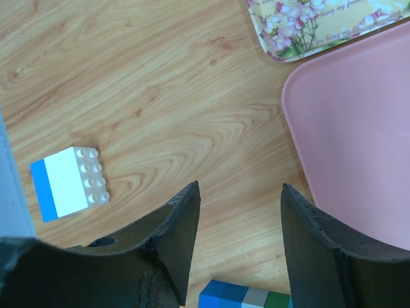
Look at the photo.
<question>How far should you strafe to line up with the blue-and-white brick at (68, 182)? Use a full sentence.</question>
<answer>The side-to-side move that centers the gripper on the blue-and-white brick at (68, 182) is 17.4 cm to the left.</answer>
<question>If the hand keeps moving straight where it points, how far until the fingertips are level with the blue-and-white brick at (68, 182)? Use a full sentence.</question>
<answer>Along the tool axis, the blue-and-white brick at (68, 182) sits beyond the tool tip by 7.2 cm.</answer>
